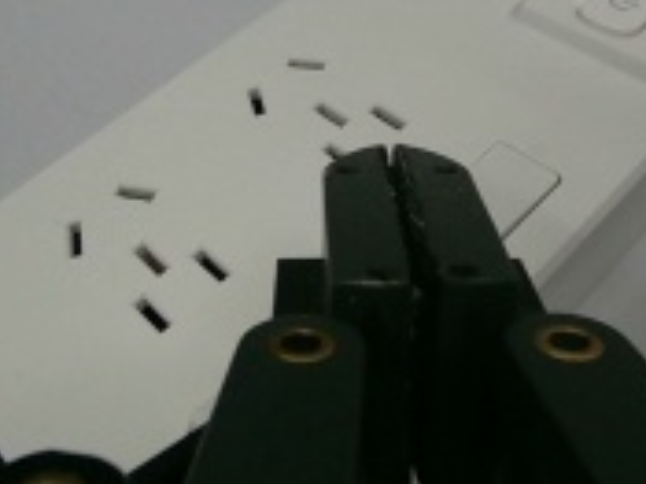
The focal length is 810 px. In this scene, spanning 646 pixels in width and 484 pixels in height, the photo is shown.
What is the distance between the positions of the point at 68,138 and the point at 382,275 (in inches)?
5.25

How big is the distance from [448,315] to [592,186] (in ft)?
0.227

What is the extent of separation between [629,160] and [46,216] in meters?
0.104

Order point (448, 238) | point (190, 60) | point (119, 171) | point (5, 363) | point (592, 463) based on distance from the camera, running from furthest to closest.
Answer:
point (190, 60) → point (119, 171) → point (5, 363) → point (448, 238) → point (592, 463)

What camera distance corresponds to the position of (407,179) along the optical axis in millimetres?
97

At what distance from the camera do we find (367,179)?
0.098 metres

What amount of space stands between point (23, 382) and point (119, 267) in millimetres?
24

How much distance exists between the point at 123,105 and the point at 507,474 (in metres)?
0.148

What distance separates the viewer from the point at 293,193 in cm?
14.2

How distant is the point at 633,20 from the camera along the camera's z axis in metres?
0.153

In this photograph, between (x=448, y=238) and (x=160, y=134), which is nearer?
(x=448, y=238)

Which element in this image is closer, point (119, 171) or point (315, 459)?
point (315, 459)

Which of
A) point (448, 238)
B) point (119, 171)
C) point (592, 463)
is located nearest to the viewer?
point (592, 463)

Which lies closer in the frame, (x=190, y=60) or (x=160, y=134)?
(x=160, y=134)

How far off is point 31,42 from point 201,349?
129 mm

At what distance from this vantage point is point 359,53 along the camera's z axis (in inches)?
6.33

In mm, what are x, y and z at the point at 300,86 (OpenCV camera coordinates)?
(-4, -31, 157)

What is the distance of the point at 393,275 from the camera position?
3.12 inches

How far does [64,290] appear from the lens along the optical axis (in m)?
0.136

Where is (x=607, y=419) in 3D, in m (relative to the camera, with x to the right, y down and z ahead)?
(0.022, 0.013, 0.063)

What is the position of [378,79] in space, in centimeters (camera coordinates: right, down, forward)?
(1.1, -3.2, 15.6)

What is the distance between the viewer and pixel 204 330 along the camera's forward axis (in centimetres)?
12.8

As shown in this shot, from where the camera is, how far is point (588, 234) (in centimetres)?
13.2
